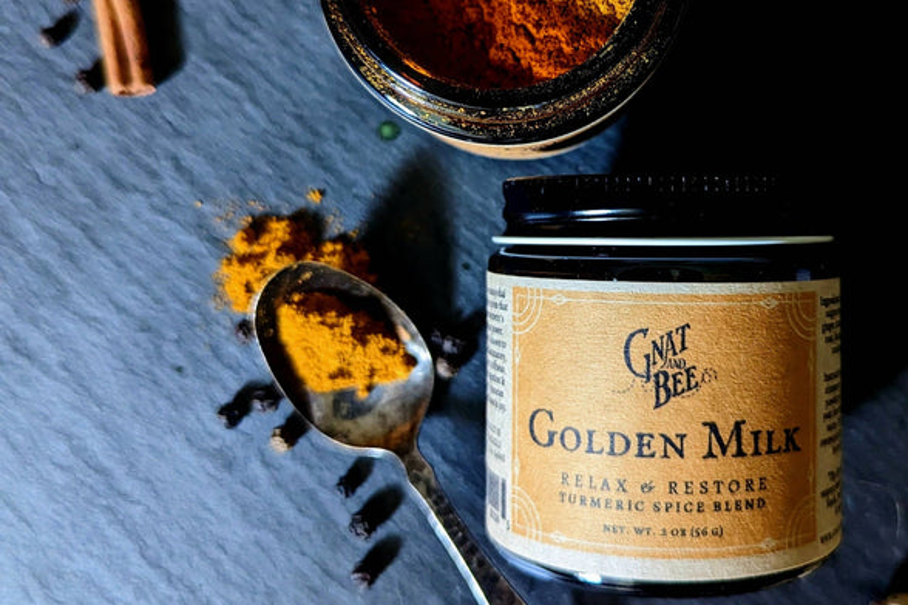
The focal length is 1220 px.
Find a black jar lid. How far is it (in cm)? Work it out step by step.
Pixel: (660, 206)
Opposite edges: (505, 202), (820, 215)
Size in the image = √((820 − 505)² + (215 − 202)²) = 315 px
Physical size ≈ 5.2 cm
Depth = focal length × physical size / size in the image = 1220 × 5.2 / 315 = 20.1 cm
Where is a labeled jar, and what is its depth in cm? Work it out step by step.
Pixel: (663, 381)
Opposite edges: (635, 175), (687, 591)
Size in the image = √((687 − 635)² + (591 − 175)²) = 419 px
Physical size ≈ 7.0 cm
Depth = focal length × physical size / size in the image = 1220 × 7.0 / 419 = 20.4 cm
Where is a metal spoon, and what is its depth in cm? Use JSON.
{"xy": [491, 590], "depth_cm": 24.9}
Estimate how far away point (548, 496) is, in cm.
20.9
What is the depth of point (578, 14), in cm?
21.6
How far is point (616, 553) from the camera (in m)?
0.205
